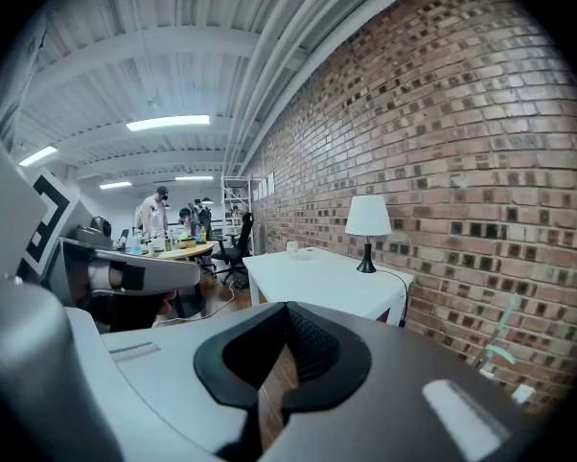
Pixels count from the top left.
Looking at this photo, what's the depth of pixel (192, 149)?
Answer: ~306.0 cm
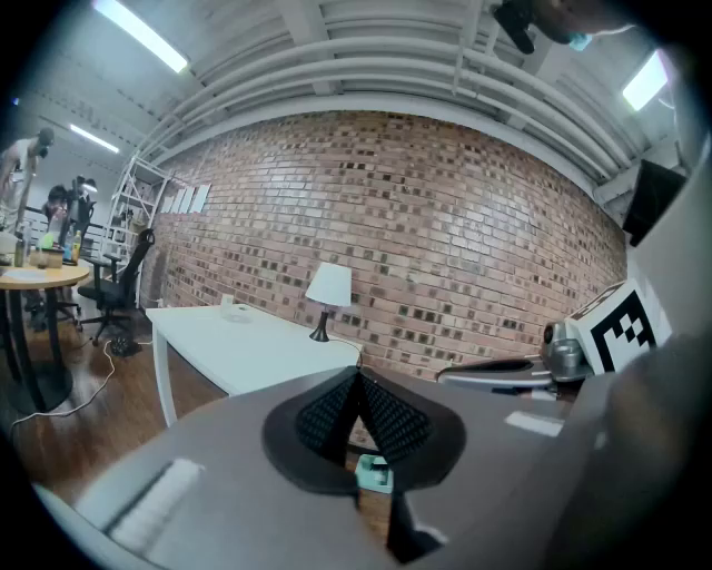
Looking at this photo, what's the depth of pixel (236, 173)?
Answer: ~106.0 cm
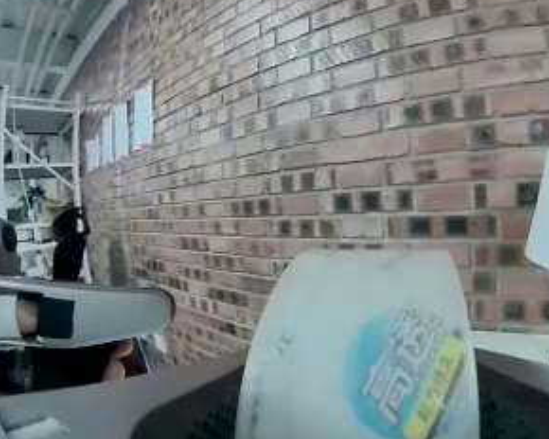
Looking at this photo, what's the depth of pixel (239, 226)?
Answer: ~90.7 cm
